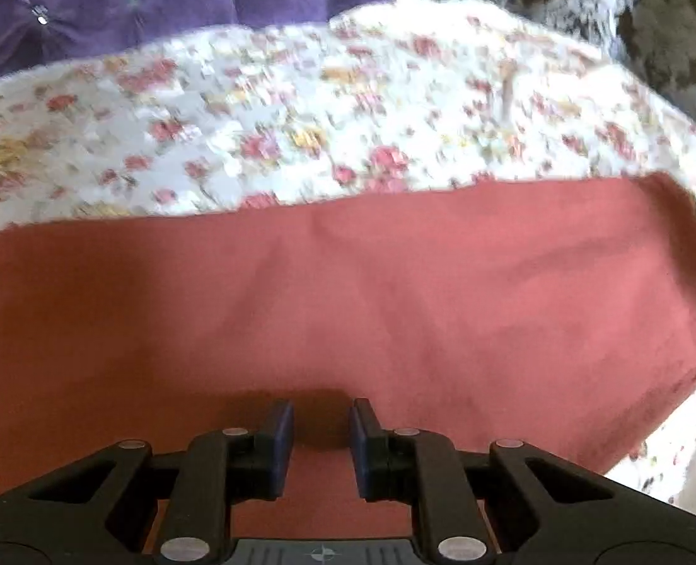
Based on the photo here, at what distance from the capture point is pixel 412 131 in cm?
31.2

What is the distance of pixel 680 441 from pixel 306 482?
19.6cm

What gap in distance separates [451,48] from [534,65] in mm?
96

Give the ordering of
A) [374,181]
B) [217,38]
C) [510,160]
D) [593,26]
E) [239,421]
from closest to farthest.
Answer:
[239,421]
[374,181]
[510,160]
[217,38]
[593,26]

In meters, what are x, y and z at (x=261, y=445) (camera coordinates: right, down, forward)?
(-0.019, 0.037, 0.101)

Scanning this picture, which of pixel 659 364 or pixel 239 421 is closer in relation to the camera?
pixel 239 421

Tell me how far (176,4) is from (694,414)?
1.736ft

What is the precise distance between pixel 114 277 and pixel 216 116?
6.22 inches

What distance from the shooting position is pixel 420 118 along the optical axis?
328 millimetres

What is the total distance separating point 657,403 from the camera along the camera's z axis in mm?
200

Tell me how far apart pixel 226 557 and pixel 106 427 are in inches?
4.95

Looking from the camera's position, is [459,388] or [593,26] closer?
[459,388]

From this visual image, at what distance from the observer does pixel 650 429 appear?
0.190 m

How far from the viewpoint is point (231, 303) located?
19.9 centimetres

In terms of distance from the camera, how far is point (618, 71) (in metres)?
0.498

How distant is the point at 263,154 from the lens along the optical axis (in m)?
0.278

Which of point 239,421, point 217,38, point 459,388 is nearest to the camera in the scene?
point 239,421

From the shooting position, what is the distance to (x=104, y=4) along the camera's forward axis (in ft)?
1.131

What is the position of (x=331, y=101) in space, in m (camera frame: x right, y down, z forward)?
(-0.011, -0.134, 0.329)

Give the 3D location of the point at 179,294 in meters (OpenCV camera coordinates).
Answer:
(-0.073, 0.005, 0.196)

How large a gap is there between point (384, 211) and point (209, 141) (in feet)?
0.405

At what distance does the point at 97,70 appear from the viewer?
0.344 m

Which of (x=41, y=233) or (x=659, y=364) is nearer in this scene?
(x=41, y=233)
